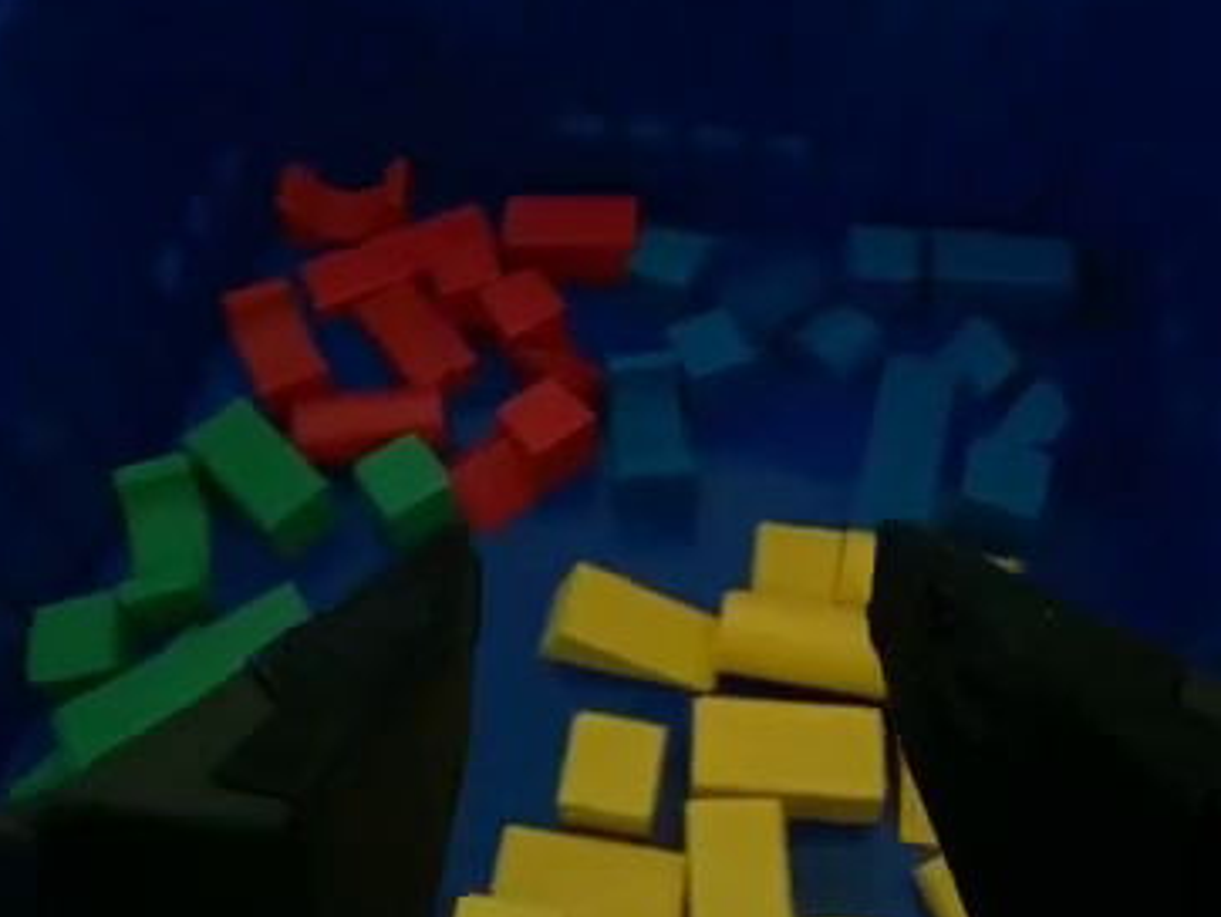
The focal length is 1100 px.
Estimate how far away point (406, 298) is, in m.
0.489
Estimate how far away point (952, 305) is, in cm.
46.0
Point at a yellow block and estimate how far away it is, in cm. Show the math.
Location: (726, 777)
Opposite edges: (692, 752), (884, 766)
Size in the image = sqrt((884 - 692)**2 + (766 - 752)**2) = 193 px
Real size ~ 6.0 cm
Distance from the camera = focal length * real size / size in the image = 1100 * 6.0 / 193 = 34.2 cm
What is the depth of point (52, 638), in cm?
39.3
